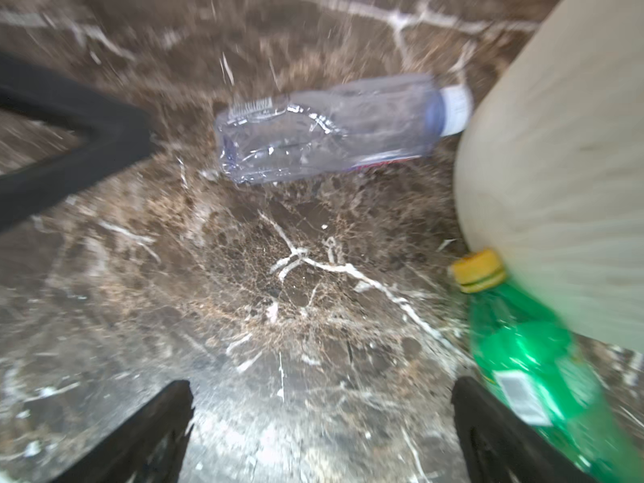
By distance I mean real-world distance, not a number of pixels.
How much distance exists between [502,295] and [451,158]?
11.4 centimetres

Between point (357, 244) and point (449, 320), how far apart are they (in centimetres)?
9.4

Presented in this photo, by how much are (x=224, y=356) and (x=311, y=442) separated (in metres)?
0.090

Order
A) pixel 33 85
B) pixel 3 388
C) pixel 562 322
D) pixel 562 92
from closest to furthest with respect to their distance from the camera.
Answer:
pixel 33 85
pixel 562 92
pixel 562 322
pixel 3 388

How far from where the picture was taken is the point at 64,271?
0.220 m

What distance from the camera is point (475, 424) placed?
3.10 inches

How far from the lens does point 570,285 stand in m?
0.144

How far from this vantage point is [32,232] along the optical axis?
8.80 inches

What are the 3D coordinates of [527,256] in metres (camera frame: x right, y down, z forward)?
(0.122, 0.008, 0.162)

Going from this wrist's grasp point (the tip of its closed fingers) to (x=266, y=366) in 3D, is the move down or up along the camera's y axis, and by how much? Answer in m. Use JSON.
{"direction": "down", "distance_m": 0.043}

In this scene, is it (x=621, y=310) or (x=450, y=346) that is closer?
(x=621, y=310)

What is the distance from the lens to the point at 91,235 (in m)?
0.224

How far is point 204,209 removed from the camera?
22.7cm

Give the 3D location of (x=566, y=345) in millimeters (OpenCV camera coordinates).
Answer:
(146, 58, 162)

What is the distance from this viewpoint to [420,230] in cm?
22.6

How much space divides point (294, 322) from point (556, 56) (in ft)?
0.704

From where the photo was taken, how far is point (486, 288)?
0.180 m

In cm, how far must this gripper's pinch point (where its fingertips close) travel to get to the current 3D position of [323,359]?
12.6

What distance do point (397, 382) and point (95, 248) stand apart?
0.265m

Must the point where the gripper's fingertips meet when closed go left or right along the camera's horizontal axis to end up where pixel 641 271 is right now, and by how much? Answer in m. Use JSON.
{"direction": "right", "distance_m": 0.126}

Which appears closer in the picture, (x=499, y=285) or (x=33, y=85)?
(x=33, y=85)

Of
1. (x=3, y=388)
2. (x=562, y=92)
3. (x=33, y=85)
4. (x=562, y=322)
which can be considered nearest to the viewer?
(x=33, y=85)

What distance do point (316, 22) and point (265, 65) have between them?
61mm

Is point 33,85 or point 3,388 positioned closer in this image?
point 33,85

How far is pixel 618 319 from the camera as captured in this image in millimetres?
133

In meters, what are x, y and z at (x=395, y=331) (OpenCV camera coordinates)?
(0.059, 0.067, 0.218)

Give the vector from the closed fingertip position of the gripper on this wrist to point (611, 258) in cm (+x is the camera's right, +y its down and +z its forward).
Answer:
(12.3, -4.3, 1.9)
